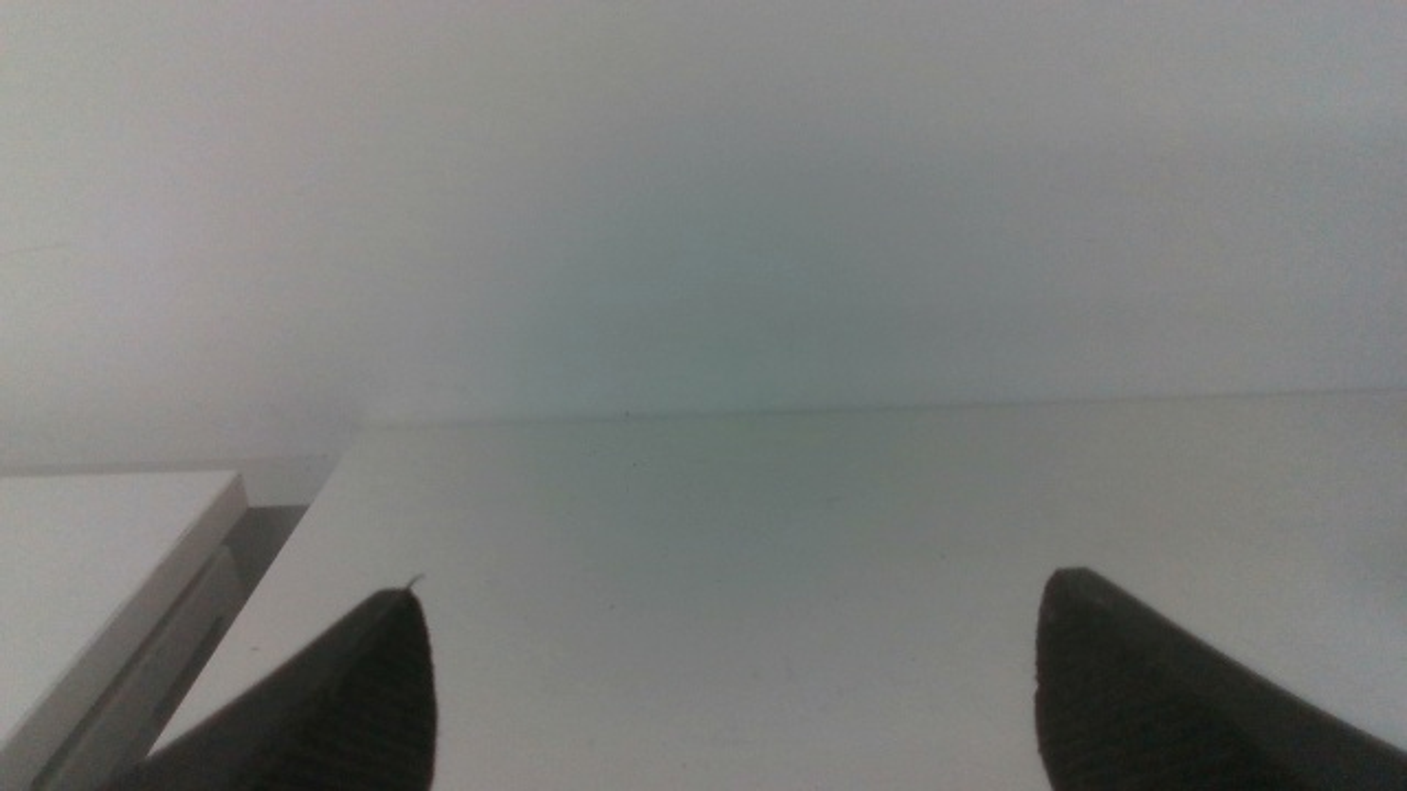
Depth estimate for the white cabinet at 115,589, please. approximately 49.1 cm
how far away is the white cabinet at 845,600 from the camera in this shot approximately 46.5 cm
